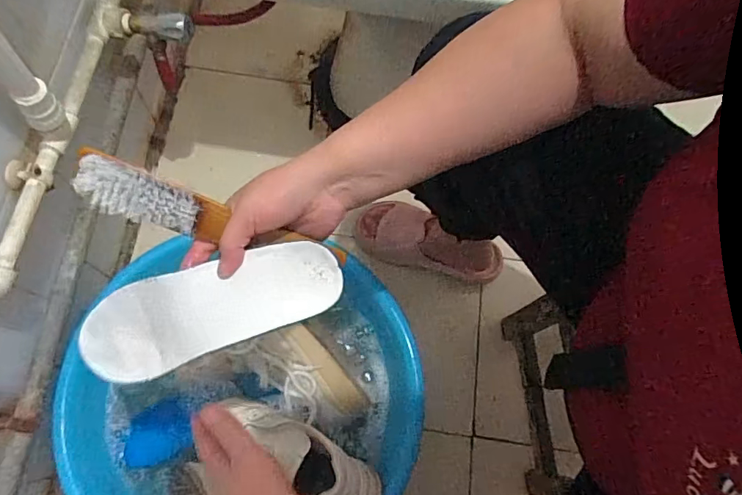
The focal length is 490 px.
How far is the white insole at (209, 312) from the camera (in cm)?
38.3
